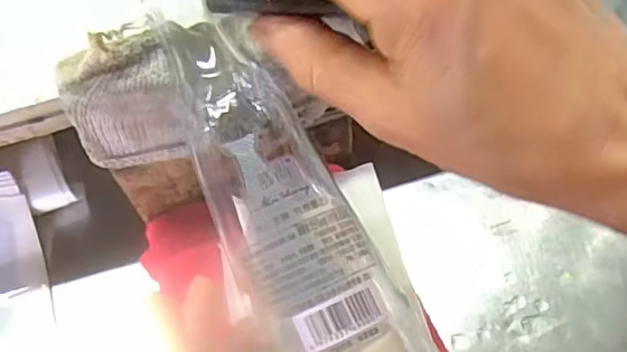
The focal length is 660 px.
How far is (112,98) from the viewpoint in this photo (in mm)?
271

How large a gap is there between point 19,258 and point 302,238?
225 mm

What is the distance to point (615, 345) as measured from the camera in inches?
13.81

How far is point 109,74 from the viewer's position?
26.8cm

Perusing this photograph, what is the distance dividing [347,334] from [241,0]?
0.121 meters

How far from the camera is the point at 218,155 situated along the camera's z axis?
29.1 centimetres

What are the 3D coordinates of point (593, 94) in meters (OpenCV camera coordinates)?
(0.070, -0.020, 0.168)

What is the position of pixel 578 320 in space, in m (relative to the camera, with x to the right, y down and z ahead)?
(0.144, 0.079, 0.359)

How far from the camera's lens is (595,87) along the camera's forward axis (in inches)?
6.62

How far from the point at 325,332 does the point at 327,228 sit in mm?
38

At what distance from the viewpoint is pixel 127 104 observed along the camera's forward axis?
277mm

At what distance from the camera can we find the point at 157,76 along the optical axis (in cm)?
27.1

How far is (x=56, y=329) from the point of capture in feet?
1.211

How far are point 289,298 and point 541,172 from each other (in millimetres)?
104

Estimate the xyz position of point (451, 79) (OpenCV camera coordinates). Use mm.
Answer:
(34, -24, 165)

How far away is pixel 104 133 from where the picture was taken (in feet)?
0.930
